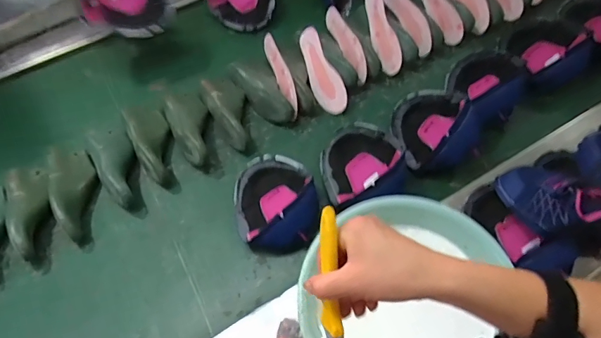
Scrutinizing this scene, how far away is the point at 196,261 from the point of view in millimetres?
773

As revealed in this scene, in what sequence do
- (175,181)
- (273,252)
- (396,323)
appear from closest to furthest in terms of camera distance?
(396,323), (273,252), (175,181)

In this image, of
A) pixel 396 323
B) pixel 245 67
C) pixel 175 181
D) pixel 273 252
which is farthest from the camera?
pixel 245 67

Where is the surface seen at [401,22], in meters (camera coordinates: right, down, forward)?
(0.236, -0.343, 0.990)

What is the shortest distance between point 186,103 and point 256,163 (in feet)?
0.672

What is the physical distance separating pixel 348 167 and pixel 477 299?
0.527 metres

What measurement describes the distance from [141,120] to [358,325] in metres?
0.598

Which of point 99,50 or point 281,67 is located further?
point 99,50

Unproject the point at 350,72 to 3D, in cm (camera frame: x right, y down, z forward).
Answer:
(10.7, -20.6, 89.9)

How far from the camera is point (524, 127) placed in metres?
0.904

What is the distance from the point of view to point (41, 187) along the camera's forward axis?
2.664ft

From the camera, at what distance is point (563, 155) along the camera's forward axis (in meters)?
0.784

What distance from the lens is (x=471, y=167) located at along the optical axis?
2.747 ft

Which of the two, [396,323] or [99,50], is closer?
[396,323]

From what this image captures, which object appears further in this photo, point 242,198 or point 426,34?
point 426,34

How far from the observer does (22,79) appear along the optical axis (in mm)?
990

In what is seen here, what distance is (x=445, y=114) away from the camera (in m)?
0.865

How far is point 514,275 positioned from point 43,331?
74.2 cm

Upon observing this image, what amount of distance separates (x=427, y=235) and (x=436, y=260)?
365mm

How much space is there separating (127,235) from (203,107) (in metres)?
0.303

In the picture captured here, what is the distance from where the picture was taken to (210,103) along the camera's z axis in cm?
89.3

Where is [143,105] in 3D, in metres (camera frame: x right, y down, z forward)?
(-0.347, -0.140, 0.933)

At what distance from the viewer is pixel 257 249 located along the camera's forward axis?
771mm
